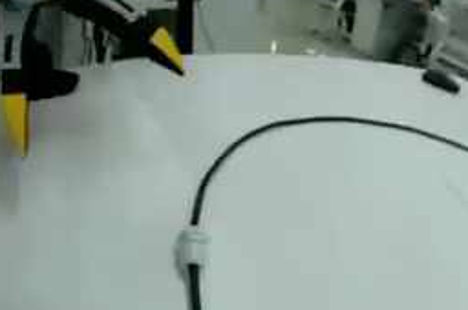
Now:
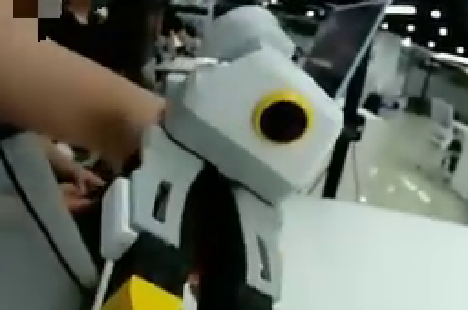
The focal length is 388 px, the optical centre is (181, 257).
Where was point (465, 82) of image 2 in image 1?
out of view
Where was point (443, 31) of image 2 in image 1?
out of view
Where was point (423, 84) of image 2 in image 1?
out of view
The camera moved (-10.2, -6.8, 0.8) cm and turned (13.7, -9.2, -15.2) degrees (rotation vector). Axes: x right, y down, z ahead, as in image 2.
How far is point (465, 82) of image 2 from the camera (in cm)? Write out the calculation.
In image 1: out of view, so can't triangulate
Estimated depth ≈ 428.9 cm
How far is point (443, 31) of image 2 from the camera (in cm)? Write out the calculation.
In image 1: out of view, so can't triangulate
Estimated depth ≈ 427.0 cm
